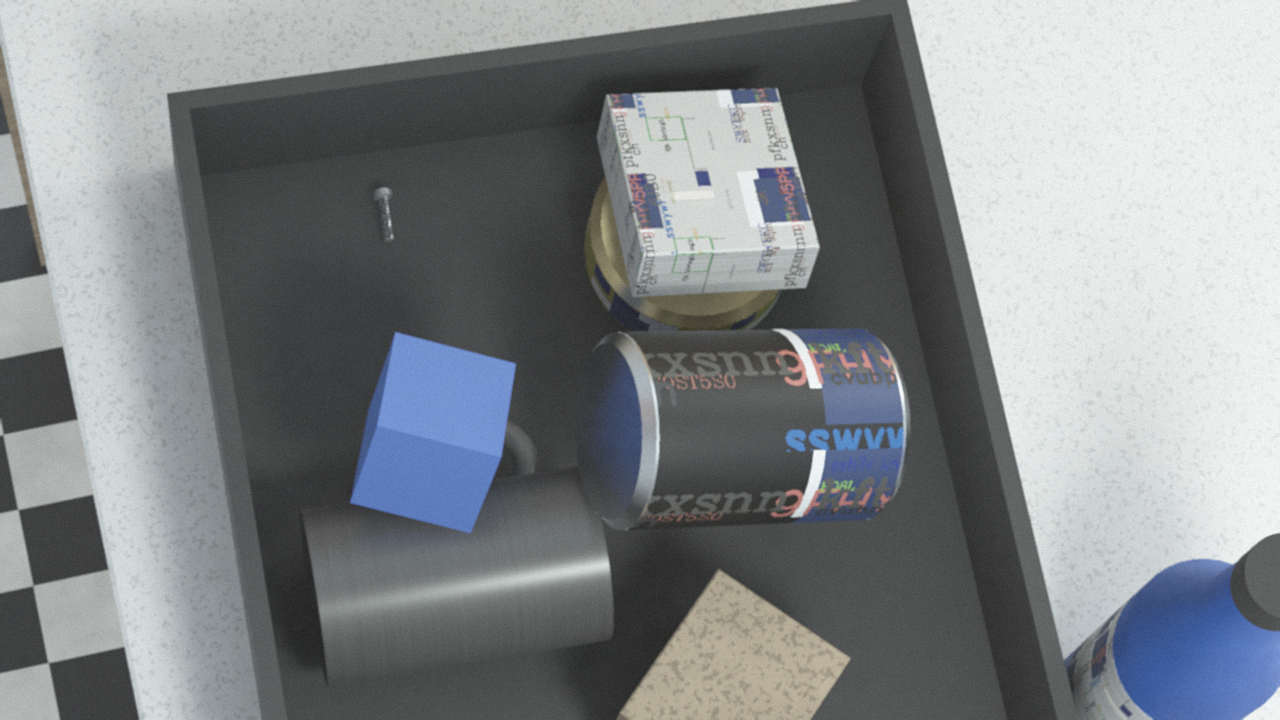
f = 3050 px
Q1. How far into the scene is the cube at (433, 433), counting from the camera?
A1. About 111.9 cm.

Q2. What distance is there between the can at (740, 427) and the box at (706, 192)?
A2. About 12.0 cm.

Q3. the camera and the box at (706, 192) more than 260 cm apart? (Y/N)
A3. N.

